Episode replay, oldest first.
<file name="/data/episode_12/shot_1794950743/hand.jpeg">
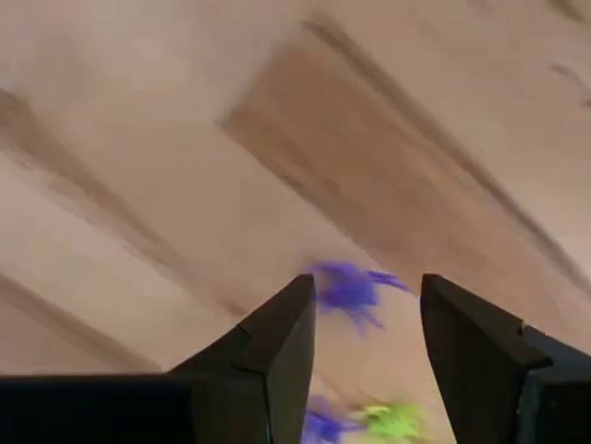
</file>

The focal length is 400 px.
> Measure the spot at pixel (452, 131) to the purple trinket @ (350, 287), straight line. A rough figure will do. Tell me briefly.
approx 6 cm
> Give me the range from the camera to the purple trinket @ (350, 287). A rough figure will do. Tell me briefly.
I'd estimate 13 cm.
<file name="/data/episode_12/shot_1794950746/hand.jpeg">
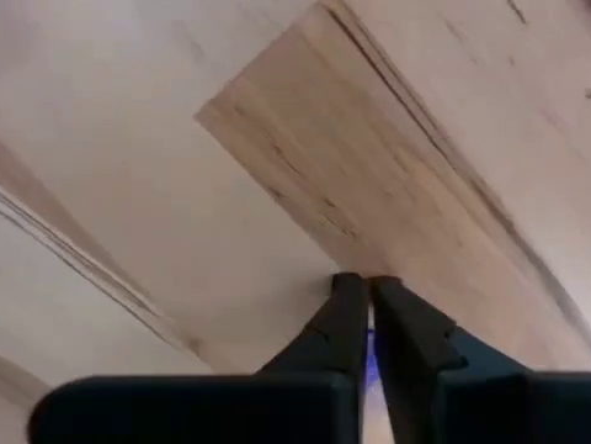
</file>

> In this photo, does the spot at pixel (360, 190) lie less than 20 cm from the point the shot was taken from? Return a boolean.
true
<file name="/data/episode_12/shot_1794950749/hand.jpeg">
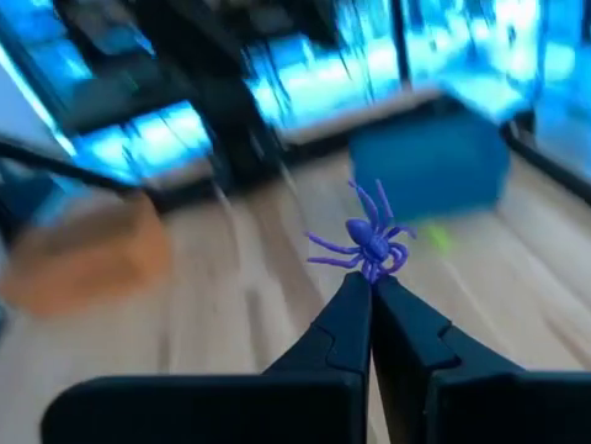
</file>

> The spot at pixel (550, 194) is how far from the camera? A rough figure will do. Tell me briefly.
It's 46 cm away.
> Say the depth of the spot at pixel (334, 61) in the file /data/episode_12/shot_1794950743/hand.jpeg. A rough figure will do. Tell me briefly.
Its depth is about 10 cm.
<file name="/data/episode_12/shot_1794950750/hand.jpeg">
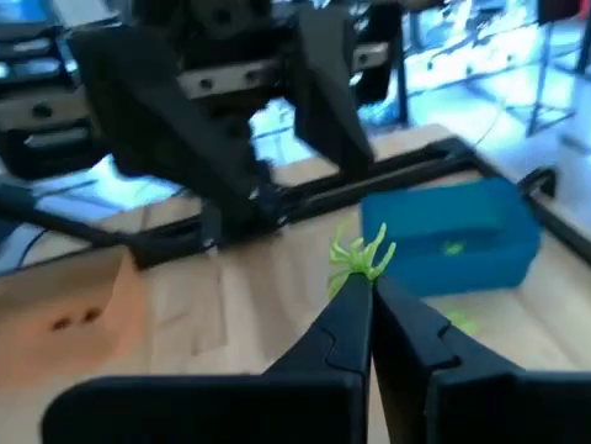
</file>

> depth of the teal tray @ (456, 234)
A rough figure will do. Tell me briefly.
Looks like 50 cm.
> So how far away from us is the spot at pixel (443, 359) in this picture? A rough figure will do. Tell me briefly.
Looks like 6 cm.
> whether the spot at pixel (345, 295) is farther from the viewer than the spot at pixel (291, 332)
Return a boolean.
false
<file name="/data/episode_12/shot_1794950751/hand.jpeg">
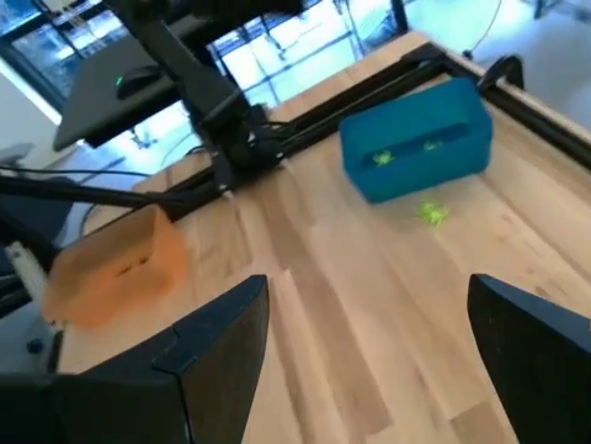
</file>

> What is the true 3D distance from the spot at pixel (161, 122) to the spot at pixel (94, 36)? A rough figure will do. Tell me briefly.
The distance is about 70 cm.
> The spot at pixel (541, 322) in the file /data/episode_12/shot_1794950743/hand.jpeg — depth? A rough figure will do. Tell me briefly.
Its depth is about 13 cm.
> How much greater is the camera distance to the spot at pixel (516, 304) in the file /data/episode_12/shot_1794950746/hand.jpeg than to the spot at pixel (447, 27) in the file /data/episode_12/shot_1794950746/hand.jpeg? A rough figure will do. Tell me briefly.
Depth difference is 3 cm.
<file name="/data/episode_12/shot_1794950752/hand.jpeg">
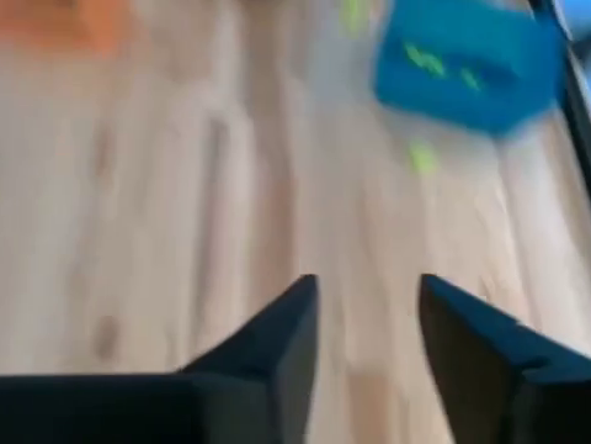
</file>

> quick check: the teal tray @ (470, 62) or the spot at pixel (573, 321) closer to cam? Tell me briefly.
Pretty sure it's the spot at pixel (573, 321).
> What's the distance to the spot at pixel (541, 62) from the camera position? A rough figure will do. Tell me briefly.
About 41 cm from the camera.
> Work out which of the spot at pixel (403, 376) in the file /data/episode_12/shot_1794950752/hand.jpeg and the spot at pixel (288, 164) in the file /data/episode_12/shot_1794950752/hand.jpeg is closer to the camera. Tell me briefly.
The spot at pixel (403, 376) in the file /data/episode_12/shot_1794950752/hand.jpeg is closer to the camera.
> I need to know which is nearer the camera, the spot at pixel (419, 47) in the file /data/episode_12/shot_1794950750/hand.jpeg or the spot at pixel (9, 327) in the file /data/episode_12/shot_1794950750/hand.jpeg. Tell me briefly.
That's the spot at pixel (9, 327) in the file /data/episode_12/shot_1794950750/hand.jpeg.
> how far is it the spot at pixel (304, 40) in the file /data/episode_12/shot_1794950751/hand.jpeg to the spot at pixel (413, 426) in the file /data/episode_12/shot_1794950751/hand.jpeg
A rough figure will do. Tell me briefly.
Looks like 309 cm.
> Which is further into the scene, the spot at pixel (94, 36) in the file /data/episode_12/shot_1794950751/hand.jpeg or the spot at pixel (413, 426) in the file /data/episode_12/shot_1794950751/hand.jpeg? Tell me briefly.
The spot at pixel (94, 36) in the file /data/episode_12/shot_1794950751/hand.jpeg is further away.
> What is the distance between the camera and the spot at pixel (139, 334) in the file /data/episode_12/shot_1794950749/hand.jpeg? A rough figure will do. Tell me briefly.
It's 48 cm away.
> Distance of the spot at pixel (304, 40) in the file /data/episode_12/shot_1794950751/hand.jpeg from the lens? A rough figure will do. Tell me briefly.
About 302 cm from the camera.
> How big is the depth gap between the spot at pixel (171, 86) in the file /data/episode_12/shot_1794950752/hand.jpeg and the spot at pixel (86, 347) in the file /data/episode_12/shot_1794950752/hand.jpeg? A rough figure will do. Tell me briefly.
10 cm.
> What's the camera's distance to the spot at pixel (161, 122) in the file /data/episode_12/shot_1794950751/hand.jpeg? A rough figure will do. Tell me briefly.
Roughly 319 cm.
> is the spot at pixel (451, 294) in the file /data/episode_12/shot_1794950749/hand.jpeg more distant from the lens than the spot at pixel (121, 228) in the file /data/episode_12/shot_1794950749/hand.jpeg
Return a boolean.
false
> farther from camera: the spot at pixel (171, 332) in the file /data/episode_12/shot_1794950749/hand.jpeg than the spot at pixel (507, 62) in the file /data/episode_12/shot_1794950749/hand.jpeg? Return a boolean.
false
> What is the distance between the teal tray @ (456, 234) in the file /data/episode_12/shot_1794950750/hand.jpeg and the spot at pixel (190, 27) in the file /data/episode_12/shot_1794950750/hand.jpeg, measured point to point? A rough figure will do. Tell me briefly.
Just about 43 cm.
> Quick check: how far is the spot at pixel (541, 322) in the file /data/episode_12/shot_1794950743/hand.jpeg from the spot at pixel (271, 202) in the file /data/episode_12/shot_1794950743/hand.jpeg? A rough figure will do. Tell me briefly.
Around 10 cm, point to point.
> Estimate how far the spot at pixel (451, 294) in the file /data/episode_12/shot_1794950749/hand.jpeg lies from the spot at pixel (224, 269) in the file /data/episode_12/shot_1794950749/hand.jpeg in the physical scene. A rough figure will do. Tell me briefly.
Estimated: 28 cm.
